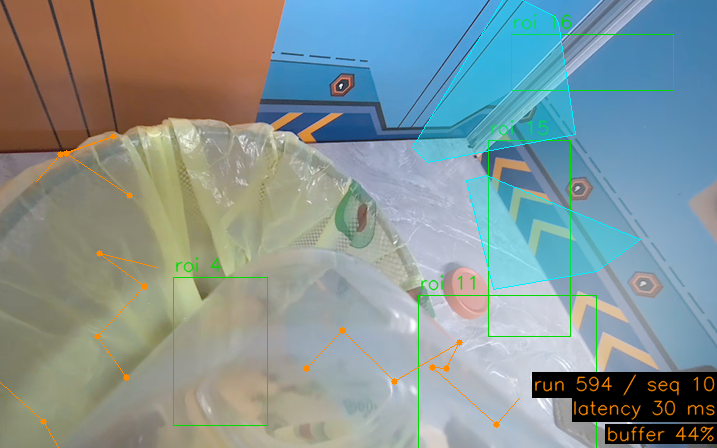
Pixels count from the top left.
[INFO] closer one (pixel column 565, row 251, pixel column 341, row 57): pixel column 341, row 57
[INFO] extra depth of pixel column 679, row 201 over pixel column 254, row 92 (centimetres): 15.2
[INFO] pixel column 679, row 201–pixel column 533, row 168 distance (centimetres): 24.4
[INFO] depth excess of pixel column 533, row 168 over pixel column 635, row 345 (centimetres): 11.6
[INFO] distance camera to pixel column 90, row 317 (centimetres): 16.6
